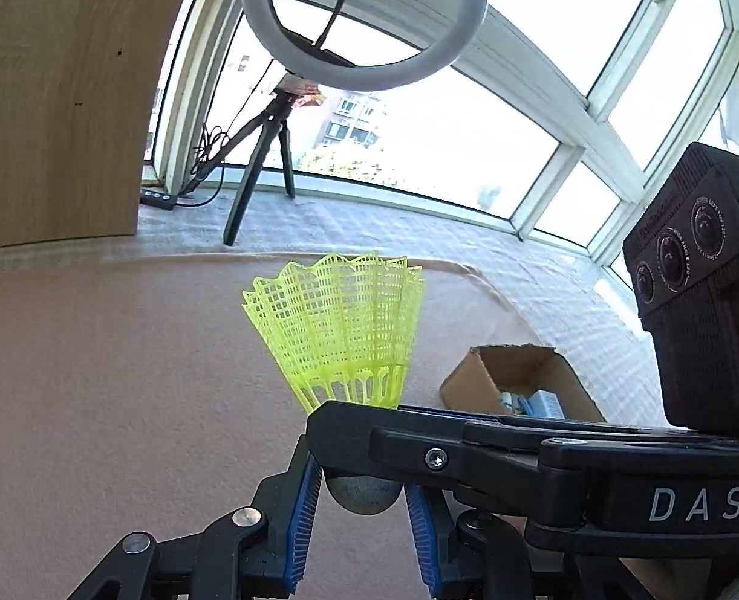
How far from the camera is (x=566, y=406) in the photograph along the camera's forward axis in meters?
0.43

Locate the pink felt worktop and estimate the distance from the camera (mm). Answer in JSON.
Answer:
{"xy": [58, 390], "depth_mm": 209}

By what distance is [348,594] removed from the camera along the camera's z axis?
0.19m

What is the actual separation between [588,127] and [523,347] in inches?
36.12

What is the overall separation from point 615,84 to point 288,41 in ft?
3.38

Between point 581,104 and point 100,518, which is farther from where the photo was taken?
point 581,104

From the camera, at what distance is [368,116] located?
66.1cm

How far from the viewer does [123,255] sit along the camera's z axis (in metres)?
0.35

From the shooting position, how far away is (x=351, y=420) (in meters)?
0.09

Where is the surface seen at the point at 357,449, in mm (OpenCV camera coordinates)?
(-3, 37, 87)

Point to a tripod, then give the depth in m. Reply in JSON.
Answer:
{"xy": [263, 148], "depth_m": 0.437}

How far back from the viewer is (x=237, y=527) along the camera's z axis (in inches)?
2.64

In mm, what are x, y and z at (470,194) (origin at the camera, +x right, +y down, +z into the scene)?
(269, -287, 953)

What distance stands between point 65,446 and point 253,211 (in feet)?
1.38

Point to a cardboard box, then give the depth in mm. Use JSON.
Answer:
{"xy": [517, 375], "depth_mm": 448}

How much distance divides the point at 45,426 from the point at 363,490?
25.3 centimetres

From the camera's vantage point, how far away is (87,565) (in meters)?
0.13

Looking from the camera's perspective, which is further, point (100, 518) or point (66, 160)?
point (66, 160)

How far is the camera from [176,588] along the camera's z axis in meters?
0.05

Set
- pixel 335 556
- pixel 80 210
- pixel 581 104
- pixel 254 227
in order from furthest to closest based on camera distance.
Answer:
pixel 581 104
pixel 254 227
pixel 80 210
pixel 335 556
